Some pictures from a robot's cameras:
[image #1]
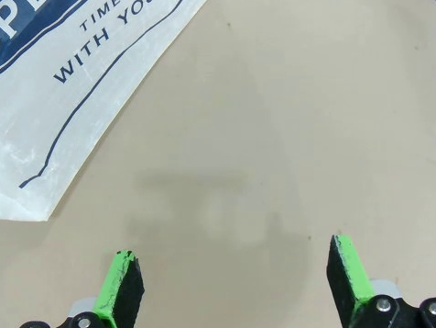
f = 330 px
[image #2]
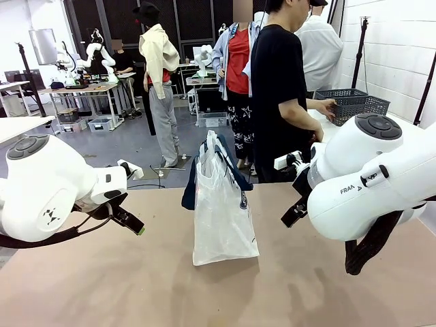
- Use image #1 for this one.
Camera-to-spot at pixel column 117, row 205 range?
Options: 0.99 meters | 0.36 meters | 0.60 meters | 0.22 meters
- 0.22 meters
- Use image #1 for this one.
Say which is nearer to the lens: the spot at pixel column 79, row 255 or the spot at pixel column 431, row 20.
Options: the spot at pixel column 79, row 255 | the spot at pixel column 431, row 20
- the spot at pixel column 79, row 255
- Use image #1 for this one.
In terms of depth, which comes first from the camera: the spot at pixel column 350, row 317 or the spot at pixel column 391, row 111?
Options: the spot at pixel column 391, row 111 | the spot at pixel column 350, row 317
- the spot at pixel column 350, row 317
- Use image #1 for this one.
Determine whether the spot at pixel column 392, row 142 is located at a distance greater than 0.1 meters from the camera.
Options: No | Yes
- Yes
